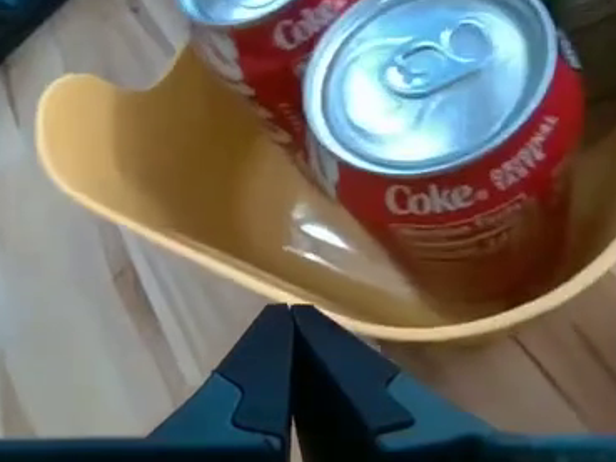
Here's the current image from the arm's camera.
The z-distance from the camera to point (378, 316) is 235 mm.
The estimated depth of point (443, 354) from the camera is 225 mm.
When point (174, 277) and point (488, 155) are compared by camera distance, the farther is point (174, 277).
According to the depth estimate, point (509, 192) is 128 mm from the camera.
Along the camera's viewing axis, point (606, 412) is 199 mm out.
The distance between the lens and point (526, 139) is 121 mm.
